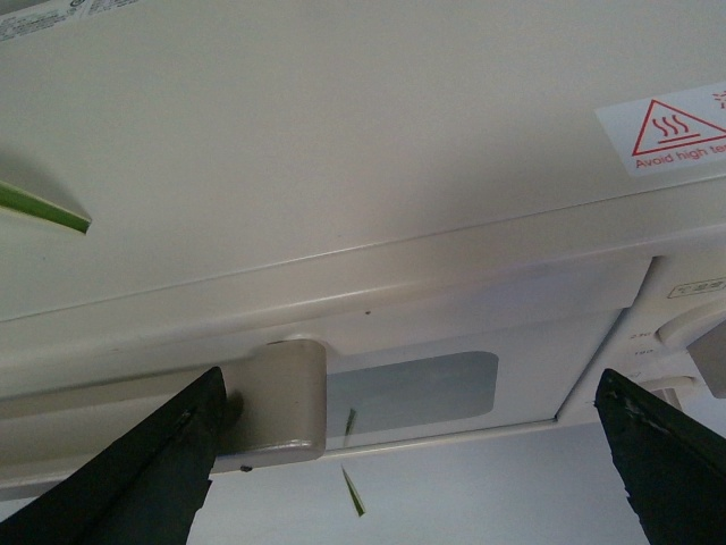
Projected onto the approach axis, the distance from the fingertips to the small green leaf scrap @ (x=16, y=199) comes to 4.0 cm.
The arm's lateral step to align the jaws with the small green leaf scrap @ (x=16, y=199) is 10.2 cm to the left.
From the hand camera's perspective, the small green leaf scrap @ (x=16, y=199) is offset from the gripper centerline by 2.7 cm up.
